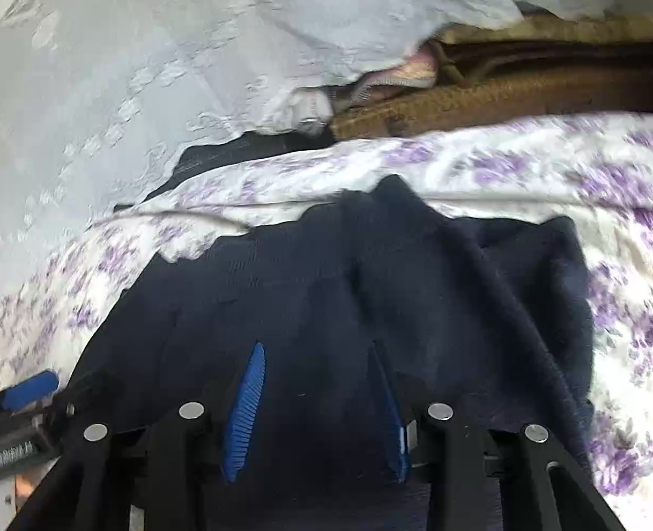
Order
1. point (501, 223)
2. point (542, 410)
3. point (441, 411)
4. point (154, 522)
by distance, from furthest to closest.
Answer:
point (501, 223) > point (542, 410) > point (441, 411) > point (154, 522)

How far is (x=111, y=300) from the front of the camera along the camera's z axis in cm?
34.0

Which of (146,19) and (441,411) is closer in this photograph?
(441,411)

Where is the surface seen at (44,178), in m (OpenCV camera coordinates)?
(-0.630, -0.194, 0.523)

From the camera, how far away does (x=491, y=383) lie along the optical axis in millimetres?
133

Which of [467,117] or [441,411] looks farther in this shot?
[467,117]

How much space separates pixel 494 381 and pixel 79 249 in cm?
62.1

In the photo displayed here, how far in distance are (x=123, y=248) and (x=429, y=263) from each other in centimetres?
40.9

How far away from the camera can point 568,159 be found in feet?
0.63

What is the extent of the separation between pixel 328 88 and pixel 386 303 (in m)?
0.38

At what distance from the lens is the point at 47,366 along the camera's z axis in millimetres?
308

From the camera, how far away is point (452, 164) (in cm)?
23.4

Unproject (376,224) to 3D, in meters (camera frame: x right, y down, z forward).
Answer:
(0.034, -0.028, 0.223)

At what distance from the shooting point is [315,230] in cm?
24.7

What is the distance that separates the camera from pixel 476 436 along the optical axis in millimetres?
65

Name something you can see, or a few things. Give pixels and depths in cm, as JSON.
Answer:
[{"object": "dark navy knitted garment", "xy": [422, 307], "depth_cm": 17.6}]

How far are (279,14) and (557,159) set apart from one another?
383 mm

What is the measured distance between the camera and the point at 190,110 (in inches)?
18.34
